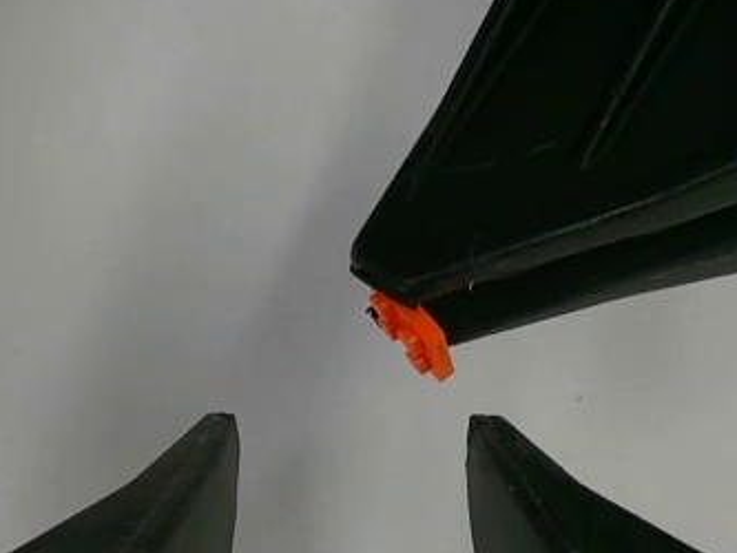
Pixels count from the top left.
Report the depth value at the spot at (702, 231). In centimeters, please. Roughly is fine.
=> 14 centimeters
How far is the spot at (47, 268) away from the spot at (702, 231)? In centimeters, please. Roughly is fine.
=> 28 centimeters
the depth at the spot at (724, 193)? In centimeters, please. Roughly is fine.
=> 13 centimeters
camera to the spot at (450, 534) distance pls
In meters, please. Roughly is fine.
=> 0.35 meters
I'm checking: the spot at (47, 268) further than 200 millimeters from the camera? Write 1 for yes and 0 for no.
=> 1
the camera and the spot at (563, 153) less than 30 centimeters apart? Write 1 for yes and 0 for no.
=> 1
